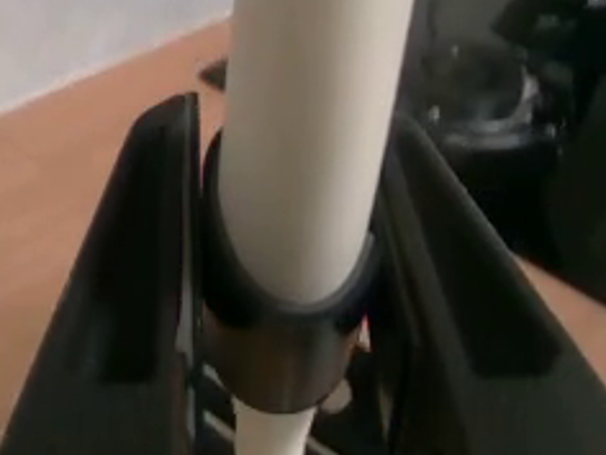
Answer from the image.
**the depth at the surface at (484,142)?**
About 0.744 m.

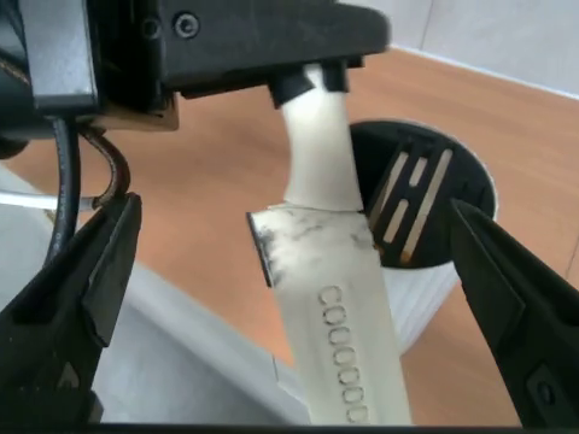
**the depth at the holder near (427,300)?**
About 0.281 m.

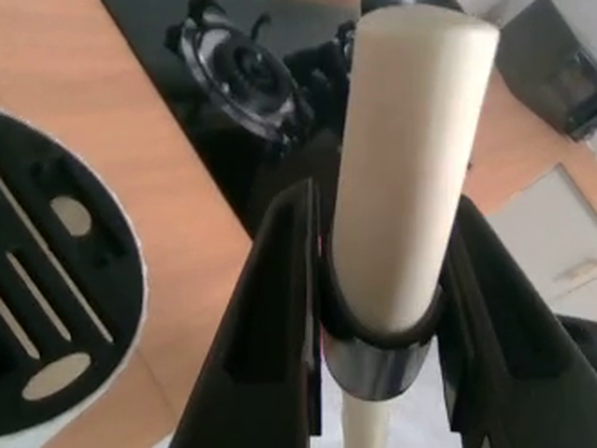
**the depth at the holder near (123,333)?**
About 0.224 m.

